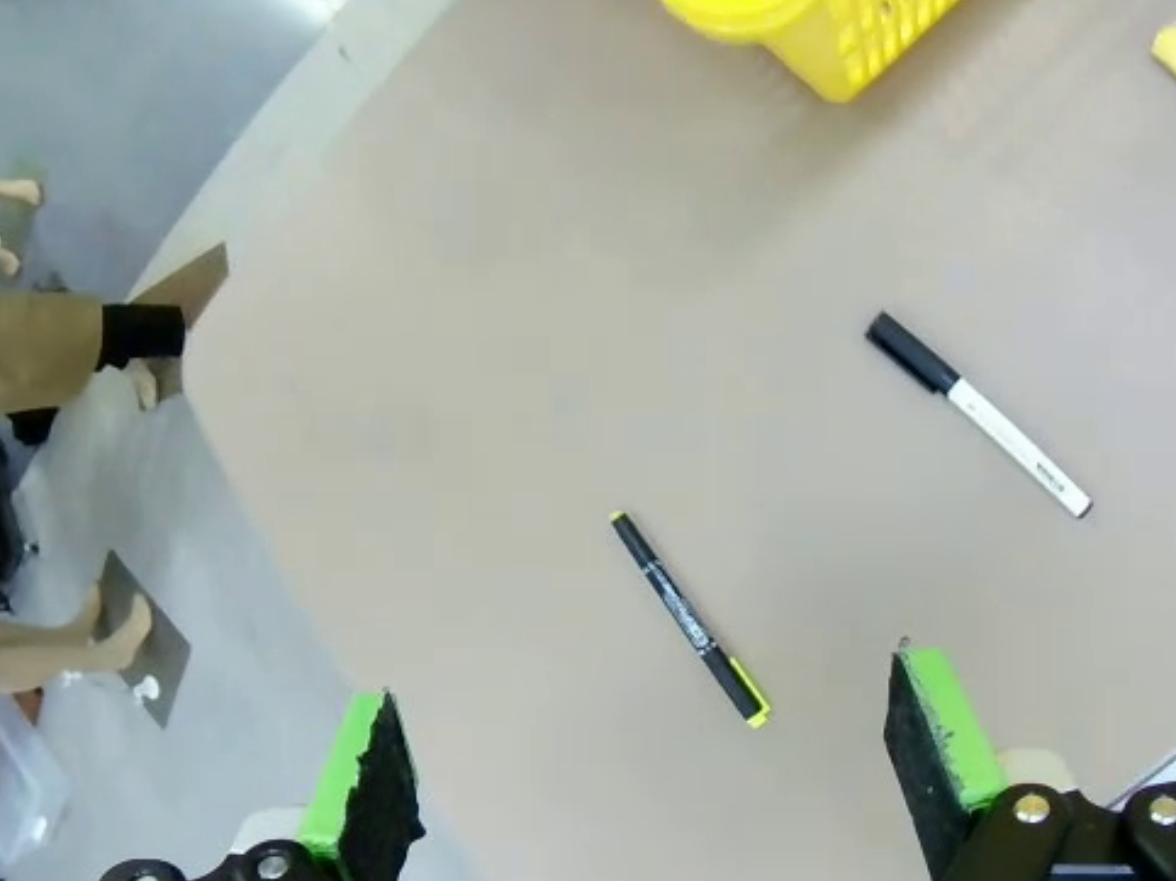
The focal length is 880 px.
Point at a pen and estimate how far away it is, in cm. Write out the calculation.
Position in the image: (726, 670)
Edge pixels: (616, 514), (763, 720)
Apparent span = sqrt((763 - 616)**2 + (720 - 514)**2) = 253 px
True span ~ 13.4 cm
Distance from the camera = focal length * true span / apparent span = 880 * 13.4 / 253 = 46.6 cm
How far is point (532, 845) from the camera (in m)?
0.496
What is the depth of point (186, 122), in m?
1.919
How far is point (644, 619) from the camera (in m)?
0.467
